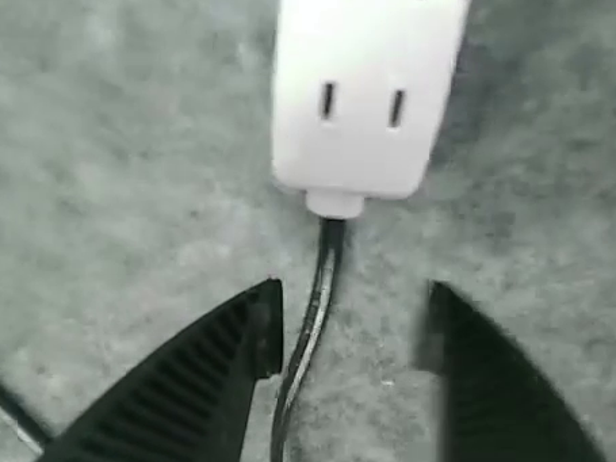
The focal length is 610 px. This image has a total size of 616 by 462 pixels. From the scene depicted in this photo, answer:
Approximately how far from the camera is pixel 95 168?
0.437ft

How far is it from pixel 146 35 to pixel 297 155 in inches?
1.55

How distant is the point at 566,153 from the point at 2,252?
5.00 inches

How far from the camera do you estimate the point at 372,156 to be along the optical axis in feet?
0.356

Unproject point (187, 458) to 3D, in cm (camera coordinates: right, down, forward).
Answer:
(-1.6, 3.1, 8.6)

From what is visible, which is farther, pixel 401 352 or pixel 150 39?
pixel 401 352

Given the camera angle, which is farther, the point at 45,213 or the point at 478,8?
the point at 45,213

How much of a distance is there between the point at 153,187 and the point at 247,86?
31mm

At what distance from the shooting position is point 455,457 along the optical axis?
0.277 feet

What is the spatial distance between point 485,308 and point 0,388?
0.405 ft

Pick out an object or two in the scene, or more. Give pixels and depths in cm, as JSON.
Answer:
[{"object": "white double socket", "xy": [371, 49], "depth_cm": 9.8}]

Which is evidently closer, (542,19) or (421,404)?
(542,19)

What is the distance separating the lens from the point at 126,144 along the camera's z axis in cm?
13.0

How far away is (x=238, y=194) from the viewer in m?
0.134

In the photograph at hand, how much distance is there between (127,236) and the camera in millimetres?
140

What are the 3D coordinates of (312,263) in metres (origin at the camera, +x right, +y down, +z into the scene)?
(0.001, 0.007, 0.140)

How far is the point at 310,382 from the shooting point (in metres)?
0.156

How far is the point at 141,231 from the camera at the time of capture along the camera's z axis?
13.9cm
